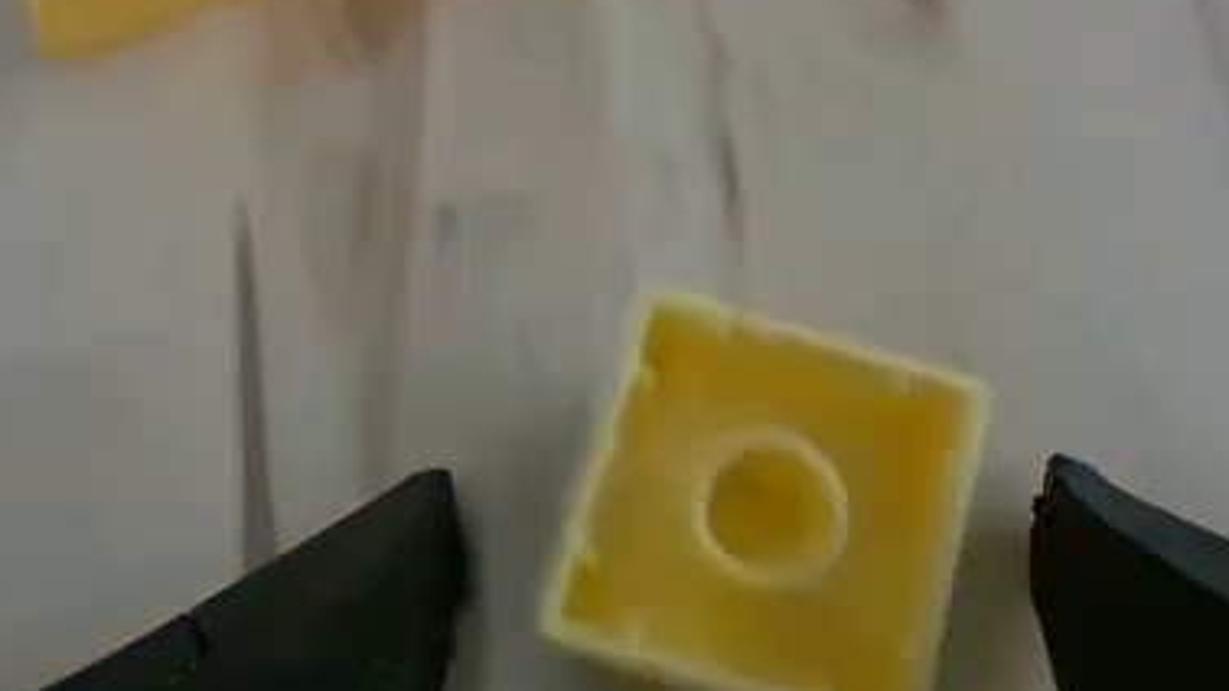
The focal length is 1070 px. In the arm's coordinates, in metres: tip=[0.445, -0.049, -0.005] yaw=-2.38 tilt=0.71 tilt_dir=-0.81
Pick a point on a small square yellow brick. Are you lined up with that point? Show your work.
Small square yellow brick: at (764, 516)
Going straight down, the gripper lands at: (763, 529)
Gap right in the image ~ -0.001 m
Gap up in the image ~ -0.001 m
Image right, in the arm's axes = (cos(yaw), sin(yaw)) = (cos(-2.38), sin(-2.38)) = (-0.724, -0.690)
Image up, in the arm's axes = (-sin(yaw), cos(yaw)) = (0.690, -0.724)
Move = gap right * image right + gap up * image up = -0.001 * (-0.724, -0.690) + (-0.001) * (0.690, -0.724) = (0.000, 0.001) m
Target = tip + move = (0.445, -0.049) + (0.000, 0.001) = (0.445, -0.048) m
Distance to move = sqrt(0.000**2 + 0.001**2) = 0.001 m
Lined up (within 0.02 m)? 0.001 < 0.02, so yes
